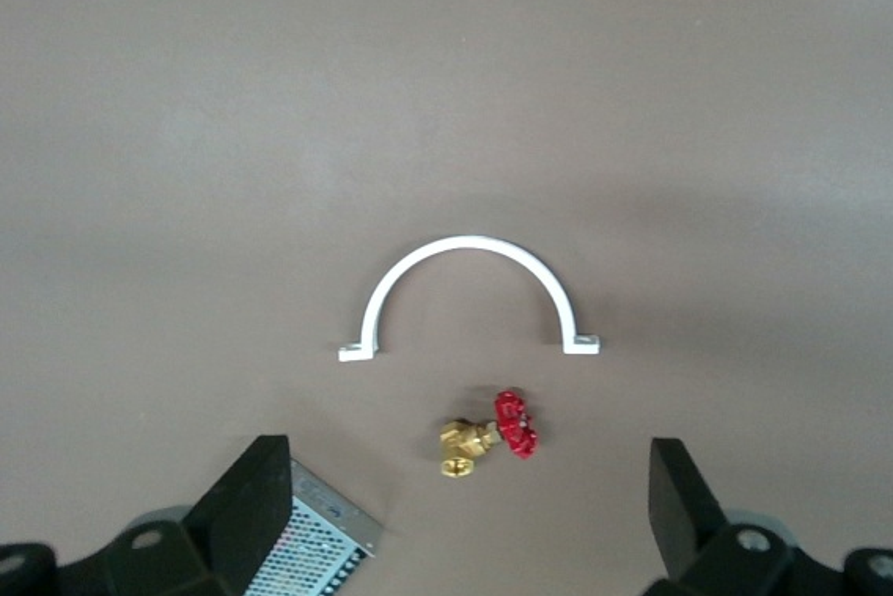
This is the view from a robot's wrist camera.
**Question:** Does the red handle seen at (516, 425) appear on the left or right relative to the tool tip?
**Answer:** right

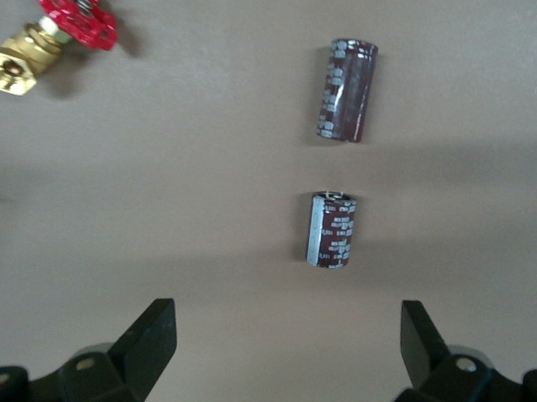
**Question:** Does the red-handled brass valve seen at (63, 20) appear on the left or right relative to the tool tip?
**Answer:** left

